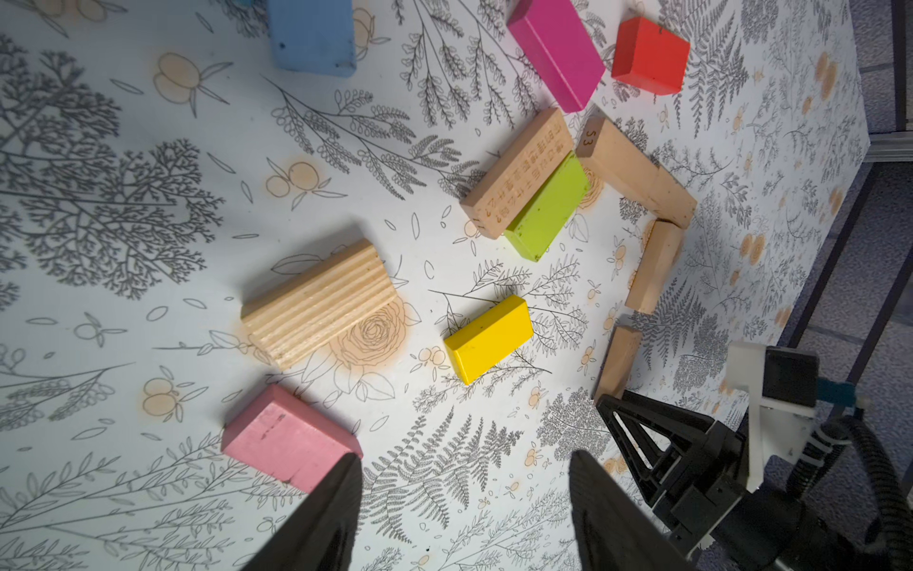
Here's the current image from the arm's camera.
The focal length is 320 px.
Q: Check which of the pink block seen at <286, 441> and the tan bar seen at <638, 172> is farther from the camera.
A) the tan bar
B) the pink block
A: A
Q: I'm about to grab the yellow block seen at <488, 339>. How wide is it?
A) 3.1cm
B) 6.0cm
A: A
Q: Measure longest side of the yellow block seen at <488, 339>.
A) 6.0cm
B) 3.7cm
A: A
